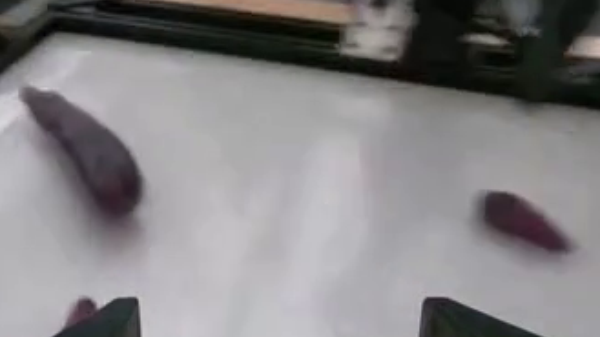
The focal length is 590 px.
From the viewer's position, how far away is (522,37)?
56.8 cm

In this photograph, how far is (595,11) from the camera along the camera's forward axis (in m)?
0.278

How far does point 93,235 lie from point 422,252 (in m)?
0.196

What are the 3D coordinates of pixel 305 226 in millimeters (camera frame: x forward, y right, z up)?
(368, 2, -37)

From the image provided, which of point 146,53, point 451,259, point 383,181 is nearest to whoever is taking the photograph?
point 451,259

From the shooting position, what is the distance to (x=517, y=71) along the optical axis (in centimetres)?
54.1

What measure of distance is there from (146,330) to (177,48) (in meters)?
0.339

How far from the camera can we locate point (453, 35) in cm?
52.7

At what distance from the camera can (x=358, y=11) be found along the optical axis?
2.032 feet

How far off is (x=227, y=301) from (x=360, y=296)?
0.239 ft

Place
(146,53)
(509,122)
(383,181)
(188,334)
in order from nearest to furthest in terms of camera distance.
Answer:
(188,334) → (383,181) → (509,122) → (146,53)

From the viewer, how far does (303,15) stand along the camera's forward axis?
24.68 inches

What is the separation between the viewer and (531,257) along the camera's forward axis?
1.196 feet

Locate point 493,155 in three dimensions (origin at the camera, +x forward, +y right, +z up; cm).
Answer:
(45.7, 13.9, 0.8)

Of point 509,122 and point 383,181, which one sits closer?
point 383,181

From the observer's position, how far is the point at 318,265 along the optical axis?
341mm

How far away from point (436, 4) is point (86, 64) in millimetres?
303

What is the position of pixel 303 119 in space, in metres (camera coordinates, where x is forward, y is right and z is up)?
(0.477, 0.001, 0.038)

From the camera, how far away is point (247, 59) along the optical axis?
0.556 metres

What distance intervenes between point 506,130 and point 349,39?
0.547 feet

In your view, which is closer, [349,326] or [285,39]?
[349,326]

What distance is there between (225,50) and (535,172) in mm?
288

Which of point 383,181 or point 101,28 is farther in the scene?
point 101,28
